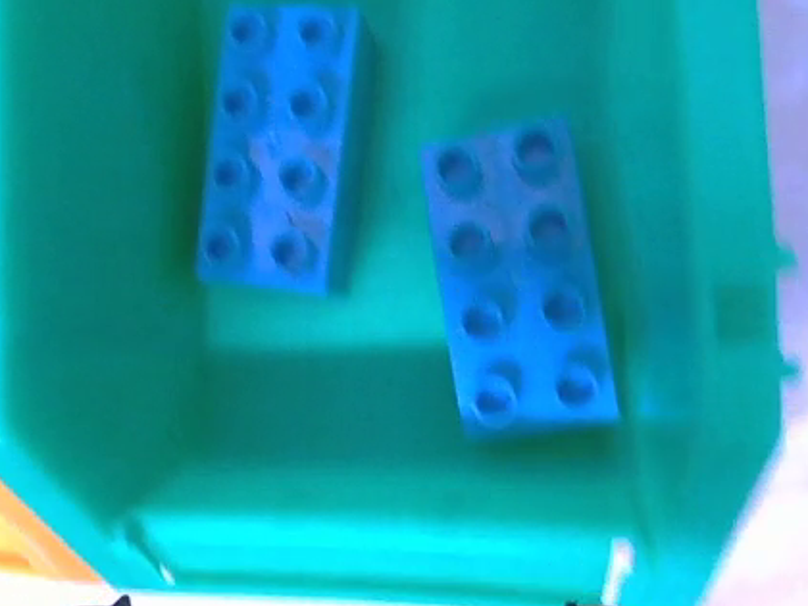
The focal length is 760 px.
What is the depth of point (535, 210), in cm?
15.1
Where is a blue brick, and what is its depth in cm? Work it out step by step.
Pixel: (510, 226)
Opposite edges: (493, 134), (541, 430)
Size in the image = sqrt((541 - 493)^2 + (430 - 134)^2) = 300 px
Actual size ≈ 6.1 cm
Depth = focal length * actual size / size in the image = 760 * 6.1 / 300 = 15.5 cm
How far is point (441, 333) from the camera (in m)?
0.18
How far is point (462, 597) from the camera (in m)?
0.14
